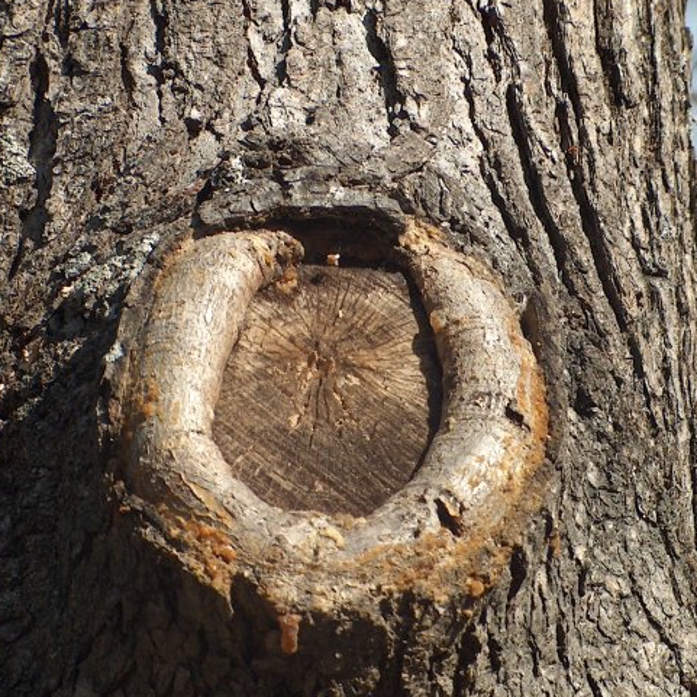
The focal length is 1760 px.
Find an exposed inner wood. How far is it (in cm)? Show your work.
Location: (329, 390)
Edges: (291, 509), (367, 268)
Size in pixels = √((367 - 291)² + (509 - 268)²) = 253 px
Actual size ≈ 9.8 cm
Distance from the camera = focal length · actual size / size in pixels = 1760 · 9.8 / 253 = 68.2 cm
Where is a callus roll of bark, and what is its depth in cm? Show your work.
Location: (326, 416)
Edges: (122, 338), (535, 494)
Size in pixels = √((535 - 122)² + (494 - 338)²) = 441 px
Actual size ≈ 16.8 cm
Distance from the camera = focal length · actual size / size in pixels = 1760 · 16.8 / 441 = 67.0 cm
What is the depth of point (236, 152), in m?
0.706
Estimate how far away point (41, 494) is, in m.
0.682
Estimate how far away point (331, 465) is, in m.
0.674
